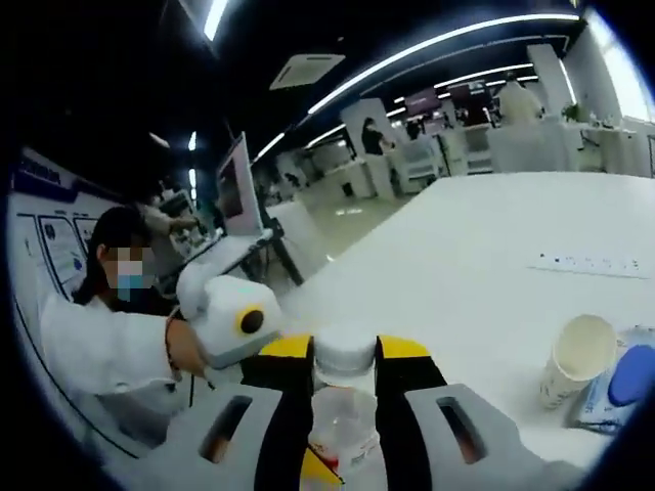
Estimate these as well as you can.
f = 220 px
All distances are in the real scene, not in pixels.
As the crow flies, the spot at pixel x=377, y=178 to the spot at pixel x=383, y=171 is 0.17 metres.
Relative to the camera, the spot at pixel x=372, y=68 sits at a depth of 3.13 metres.
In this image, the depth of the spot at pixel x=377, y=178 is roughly 3.56 metres.
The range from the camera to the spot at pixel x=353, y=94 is 4.24 metres.
